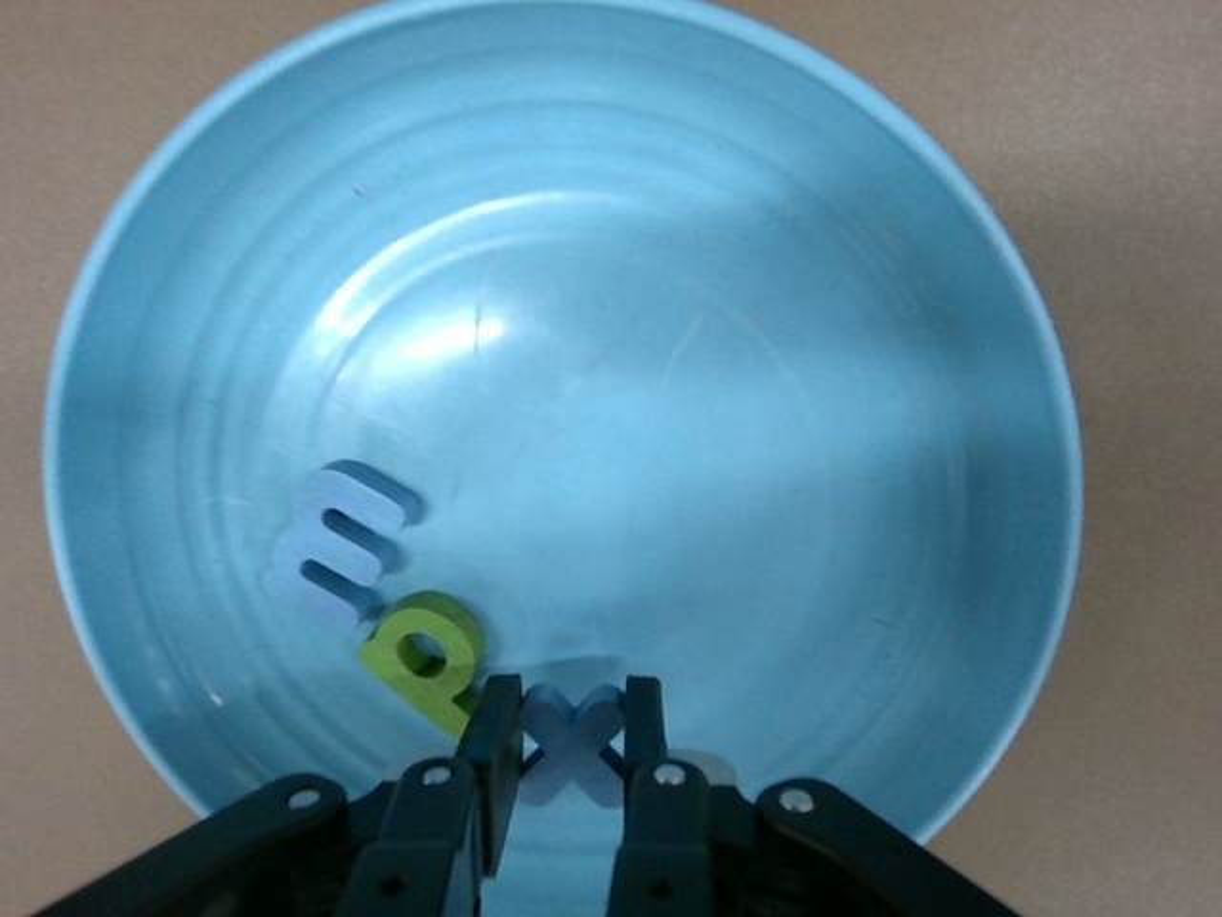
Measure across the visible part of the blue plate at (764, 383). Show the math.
True size ≈ 18.9 cm
Opposite edges: (50, 391), (1079, 432)
Size in the image = √((1079 - 50)² + (432 - 391)²) = 1030 px
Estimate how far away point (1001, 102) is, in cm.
14.4
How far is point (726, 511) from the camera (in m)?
0.161
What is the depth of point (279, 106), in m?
0.129
